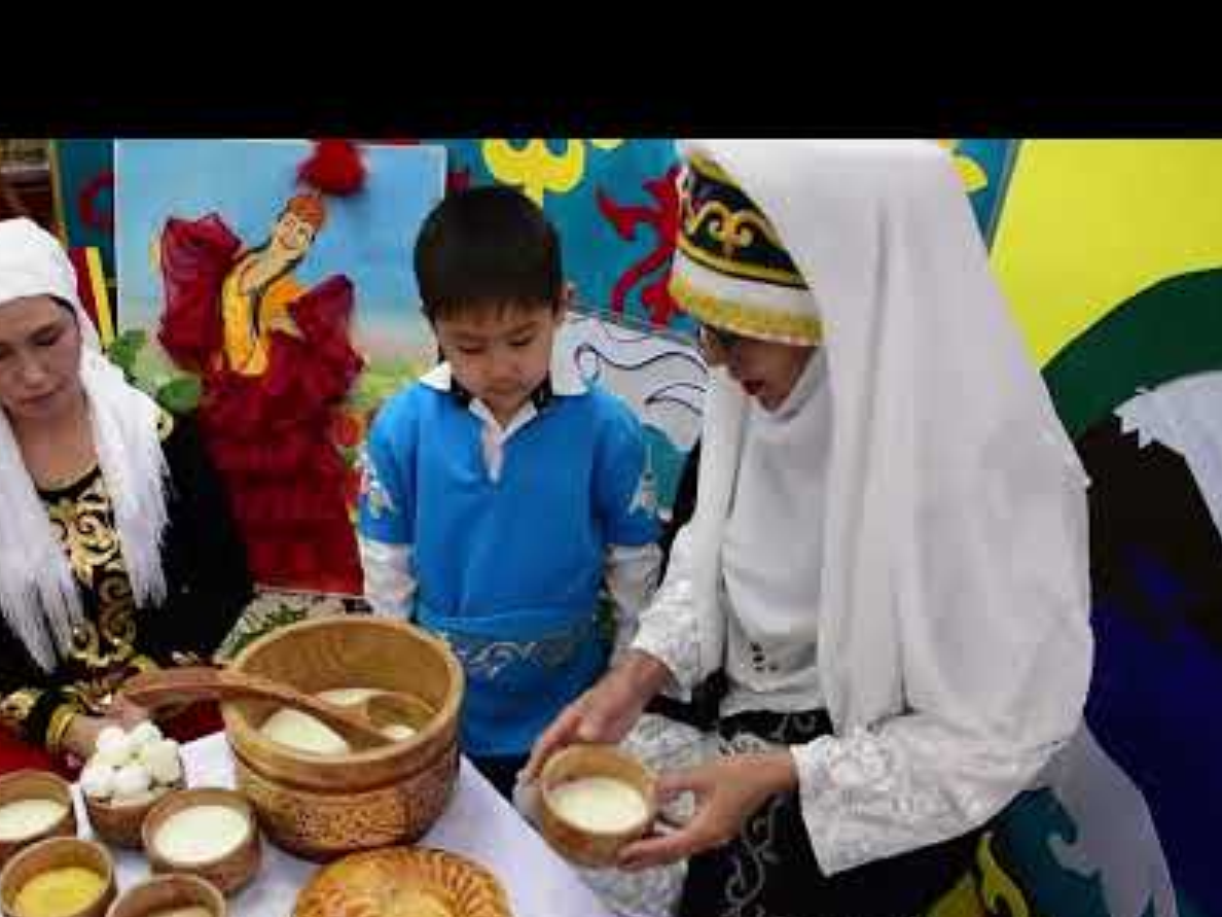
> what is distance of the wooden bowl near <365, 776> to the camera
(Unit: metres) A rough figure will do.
1.4 m
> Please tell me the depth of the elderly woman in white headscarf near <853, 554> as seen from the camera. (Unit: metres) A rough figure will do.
1.6 m
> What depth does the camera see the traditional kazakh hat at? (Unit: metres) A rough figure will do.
1.5 m
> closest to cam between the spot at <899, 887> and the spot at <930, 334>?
the spot at <930, 334>
